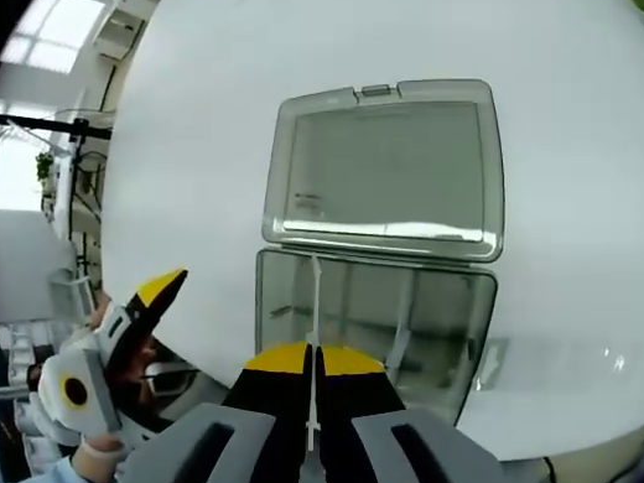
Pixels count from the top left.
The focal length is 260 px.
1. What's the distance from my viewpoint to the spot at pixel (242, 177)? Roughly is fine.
~25 cm.
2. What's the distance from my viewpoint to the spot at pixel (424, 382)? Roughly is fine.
~18 cm.
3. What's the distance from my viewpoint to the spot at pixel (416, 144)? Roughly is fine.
~15 cm.
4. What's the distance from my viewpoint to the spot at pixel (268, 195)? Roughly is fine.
~20 cm.
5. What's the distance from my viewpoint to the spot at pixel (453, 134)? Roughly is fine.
~14 cm.
